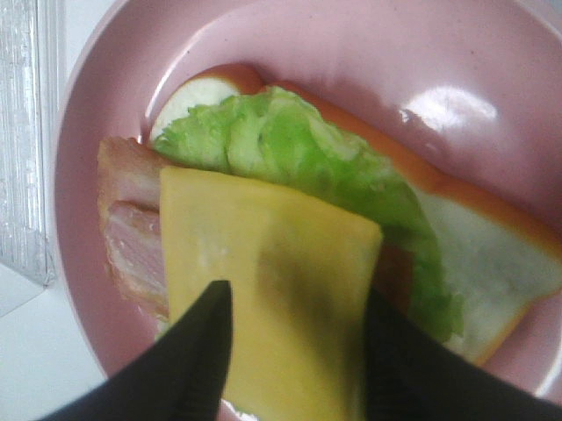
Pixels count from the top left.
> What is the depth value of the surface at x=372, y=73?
13.7 centimetres from the camera.
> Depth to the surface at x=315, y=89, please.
14.8 centimetres, roughly.
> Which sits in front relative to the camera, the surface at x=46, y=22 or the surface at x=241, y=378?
Closer: the surface at x=241, y=378
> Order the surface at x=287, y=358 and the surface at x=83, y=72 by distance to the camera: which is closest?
The surface at x=287, y=358, I think.
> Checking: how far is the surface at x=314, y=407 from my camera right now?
I'd estimate 11.9 centimetres.
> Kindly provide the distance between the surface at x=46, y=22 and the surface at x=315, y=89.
Best guess: 14.4 centimetres.
